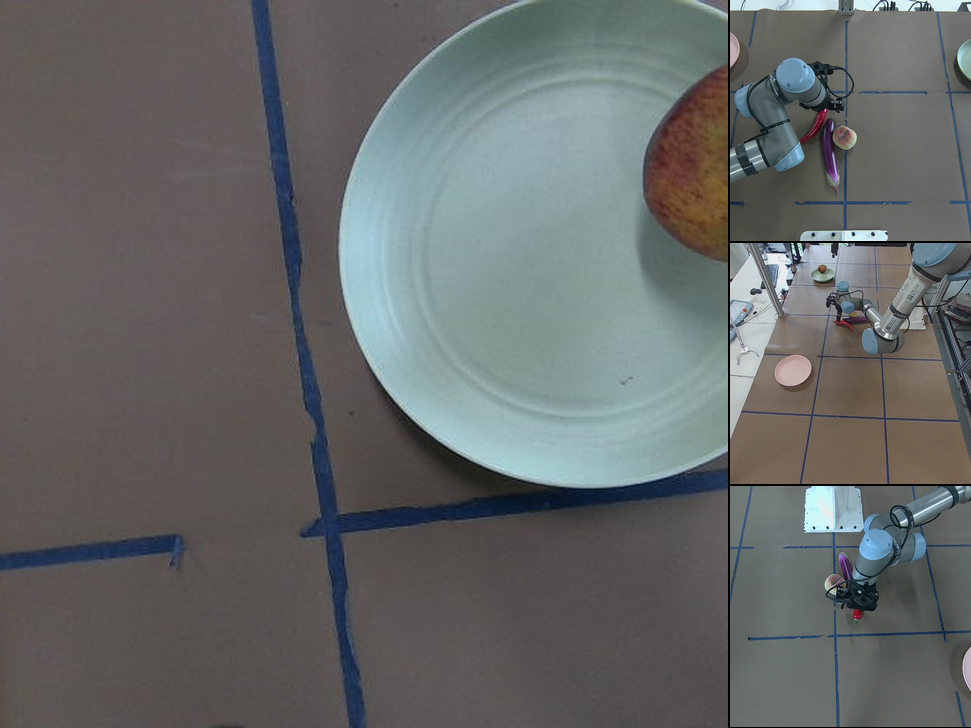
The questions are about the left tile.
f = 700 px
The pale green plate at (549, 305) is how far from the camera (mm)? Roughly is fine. 341 mm, roughly.
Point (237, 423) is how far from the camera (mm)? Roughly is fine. 397 mm, roughly.
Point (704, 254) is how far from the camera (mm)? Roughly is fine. 288 mm, roughly.
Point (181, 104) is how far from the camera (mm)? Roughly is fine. 410 mm, roughly.
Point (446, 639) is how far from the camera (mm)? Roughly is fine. 361 mm, roughly.
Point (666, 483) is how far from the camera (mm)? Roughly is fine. 331 mm, roughly.
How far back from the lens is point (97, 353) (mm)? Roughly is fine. It's 424 mm away.
